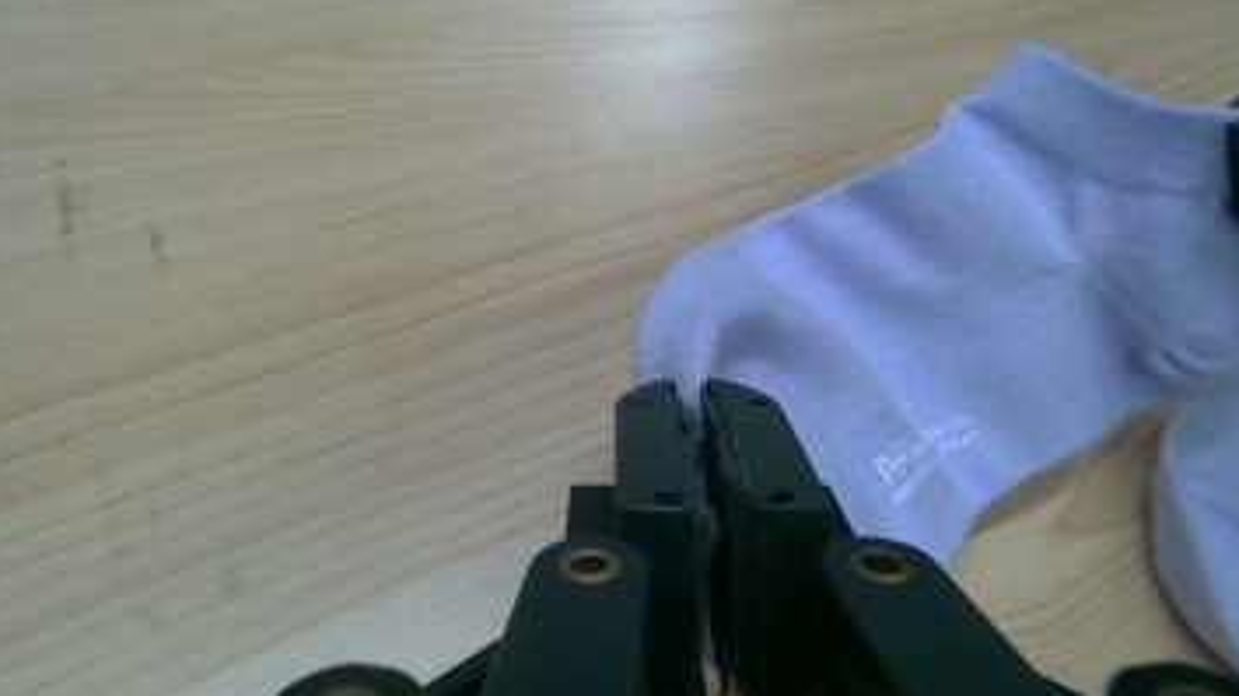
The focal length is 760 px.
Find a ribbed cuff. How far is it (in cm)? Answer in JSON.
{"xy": [1139, 141], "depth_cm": 15.1}
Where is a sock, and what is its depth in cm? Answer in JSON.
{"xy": [1023, 288], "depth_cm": 16.8}
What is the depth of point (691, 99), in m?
0.26
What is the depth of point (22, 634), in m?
0.15
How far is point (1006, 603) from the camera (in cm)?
18.1
